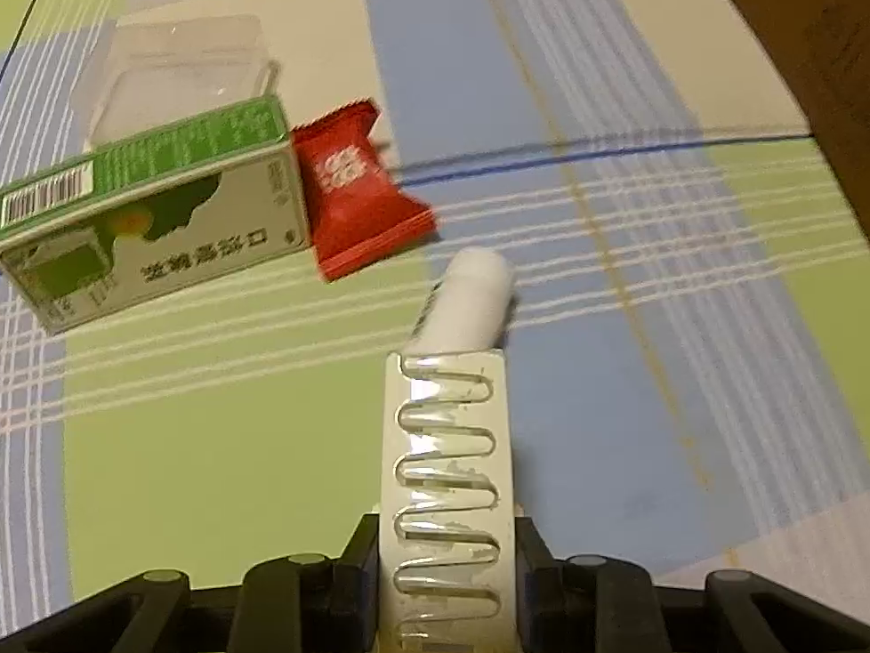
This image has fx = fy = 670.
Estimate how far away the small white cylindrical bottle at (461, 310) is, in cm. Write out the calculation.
True span ~ 2.7 cm
Endpoints: (432, 294), (503, 333)
Span in the image = sqrt((503 - 432)**2 + (333 - 294)**2) = 81 px
Distance from the camera = focal length * true span / span in the image = 670 * 2.7 / 81 = 22.3 cm
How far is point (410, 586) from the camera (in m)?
0.129
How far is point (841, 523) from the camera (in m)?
0.211
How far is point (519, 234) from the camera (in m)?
0.259
